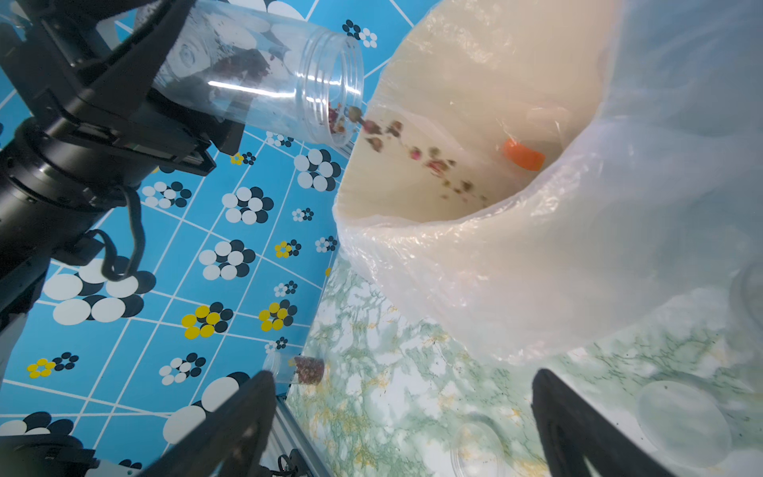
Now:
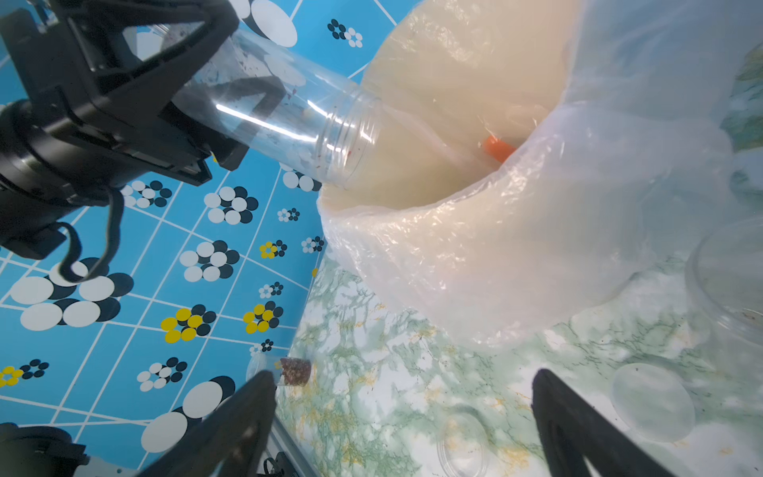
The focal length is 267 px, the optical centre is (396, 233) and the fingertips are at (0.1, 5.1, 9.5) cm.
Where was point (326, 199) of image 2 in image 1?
[341, 206]
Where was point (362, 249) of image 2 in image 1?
[378, 260]
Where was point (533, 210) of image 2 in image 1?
[565, 230]
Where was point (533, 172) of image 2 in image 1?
[566, 192]
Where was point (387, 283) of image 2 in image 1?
[404, 293]
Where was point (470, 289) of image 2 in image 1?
[492, 306]
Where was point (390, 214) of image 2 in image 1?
[409, 227]
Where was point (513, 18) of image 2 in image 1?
[537, 18]
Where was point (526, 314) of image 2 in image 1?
[551, 334]
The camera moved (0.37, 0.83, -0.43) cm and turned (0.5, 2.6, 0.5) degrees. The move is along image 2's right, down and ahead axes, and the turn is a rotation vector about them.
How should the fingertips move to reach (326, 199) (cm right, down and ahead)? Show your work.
Same point in image 1: (341, 206)
Lens distortion: small, but non-square pixels can throw off triangulation
Depth by eye ≈ 23.4 cm
Right of the camera ≈ -6.2 cm
Down from the camera ≈ -2.8 cm
From the fingertips = (right, down, depth) - fingertips = (-6.2, -2.8, 23.4) - (0.1, 5.1, 9.5) = (-6.3, -7.9, 13.9) cm
If I closed now, would that point be between the fingertips? no
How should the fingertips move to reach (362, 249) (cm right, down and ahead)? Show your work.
Same point in image 1: (378, 260)
Lens distortion: small
Corrected for the turn = (378, 260) rotated by (-0.5, -2.6, -0.5) degrees = (366, 263)
Disparity in y = 263 - 249 = 14 px
Pixels from centre = 263 - 233 = 30 px
Depth = (focal length × move down - pixels from centre × move ahead) / disparity = (267 × 0.83 - 30 × (-0.43)) / 14 = (221.61 - (-12.9)) / 14 = 234.51 / 14 = 16.8 cm
Right of the camera = (x - centre x) × depth / focal length = (362 - 396) × 16.8 / 267 = -2.1 cm
Down from the camera = (y - centre y) × depth / focal length = (249 - 233) × 16.8 / 267 = 1.0 cm
From the fingertips = (right, down, depth) - fingertips = (-2.1, 1.0, 16.8) - (0.1, 5.1, 9.5) = (-2.2, -4.1, 7.3) cm
If I closed now, would that point be between the fingertips? no
